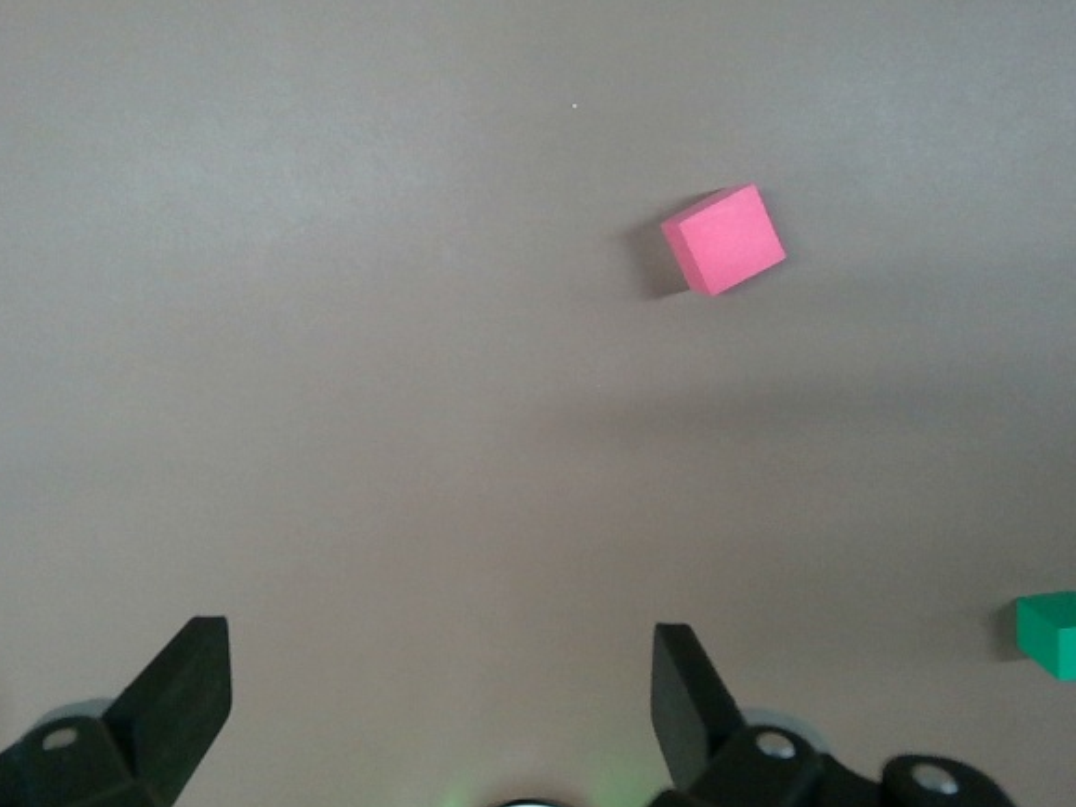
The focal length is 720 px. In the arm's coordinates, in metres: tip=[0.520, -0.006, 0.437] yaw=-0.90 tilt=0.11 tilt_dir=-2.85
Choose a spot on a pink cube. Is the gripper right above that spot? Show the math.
Pink cube: at (723, 238)
Spot straight below the gripper: (495, 366)
Error right in the image: about 0.166 m
Error up in the image: about 0.100 m
Image right, in the arm's axes = (cos(yaw), sin(yaw)) = (cos(-0.90), sin(-0.90)) = (0.622, -0.783)
Image up, in the arm's axes = (-sin(yaw), cos(yaw)) = (0.783, 0.622)
Move = error right * image right + error up * image up = 0.166 * (0.622, -0.783) + 0.100 * (0.783, 0.622) = (0.182, -0.068) m
New position = tip + move = (0.520, -0.006) + (0.182, -0.068) = (0.702, -0.074) m
Distance to move = sqrt(0.182^2 + (-0.068)^2) = 0.194 m
Lined up (within 0.02 m)? 0.194 >= 0.02, so no
